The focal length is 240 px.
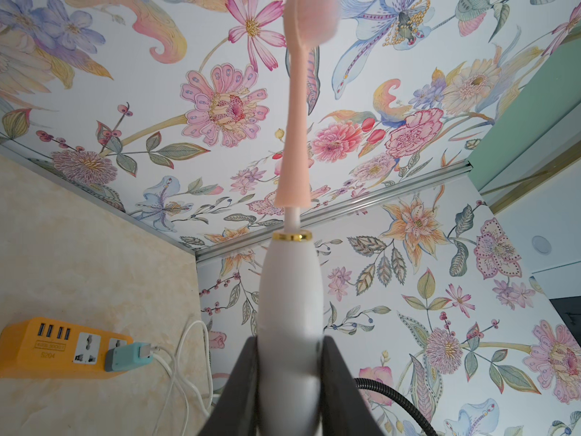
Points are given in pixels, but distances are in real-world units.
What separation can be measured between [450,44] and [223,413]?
55.1 centimetres

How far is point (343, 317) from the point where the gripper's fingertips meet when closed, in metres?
0.695

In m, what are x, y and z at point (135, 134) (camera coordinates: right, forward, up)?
(-0.243, 0.380, 0.123)

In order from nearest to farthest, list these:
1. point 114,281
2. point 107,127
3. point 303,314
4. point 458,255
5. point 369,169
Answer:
point 303,314
point 107,127
point 114,281
point 369,169
point 458,255

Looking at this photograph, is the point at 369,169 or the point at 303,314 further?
the point at 369,169

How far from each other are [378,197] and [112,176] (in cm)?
73.7

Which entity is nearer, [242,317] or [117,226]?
[117,226]

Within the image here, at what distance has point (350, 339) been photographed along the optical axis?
2.327ft

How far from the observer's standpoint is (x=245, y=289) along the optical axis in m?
0.804

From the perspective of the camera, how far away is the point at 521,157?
1274mm

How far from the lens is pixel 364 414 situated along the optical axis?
0.204 feet

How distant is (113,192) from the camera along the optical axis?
48.0 centimetres

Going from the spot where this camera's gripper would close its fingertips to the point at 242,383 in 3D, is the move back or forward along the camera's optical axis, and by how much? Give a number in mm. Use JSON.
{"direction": "back", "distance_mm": 25}

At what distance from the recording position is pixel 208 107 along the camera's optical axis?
14.85 inches

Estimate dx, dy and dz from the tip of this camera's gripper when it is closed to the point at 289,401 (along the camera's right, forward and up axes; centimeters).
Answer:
(-0.1, -2.1, -0.4)

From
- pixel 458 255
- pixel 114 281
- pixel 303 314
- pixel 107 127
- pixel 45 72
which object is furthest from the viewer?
pixel 458 255

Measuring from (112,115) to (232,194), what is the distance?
297 millimetres

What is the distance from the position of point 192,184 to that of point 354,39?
15.50 inches

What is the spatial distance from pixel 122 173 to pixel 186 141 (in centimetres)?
13.7

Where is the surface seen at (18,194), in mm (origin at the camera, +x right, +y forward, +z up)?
(-357, 320, 29)

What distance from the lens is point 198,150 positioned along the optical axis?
0.448 metres

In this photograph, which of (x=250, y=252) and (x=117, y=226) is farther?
(x=250, y=252)

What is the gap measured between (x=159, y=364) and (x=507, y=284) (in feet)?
2.982

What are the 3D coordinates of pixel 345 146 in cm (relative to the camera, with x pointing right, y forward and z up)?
(12.9, 57.0, 15.8)

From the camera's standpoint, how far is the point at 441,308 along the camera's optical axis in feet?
2.310

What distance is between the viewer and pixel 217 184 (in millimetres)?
552

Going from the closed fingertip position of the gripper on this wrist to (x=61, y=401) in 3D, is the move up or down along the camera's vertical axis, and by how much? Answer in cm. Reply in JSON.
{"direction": "down", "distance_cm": 16.2}
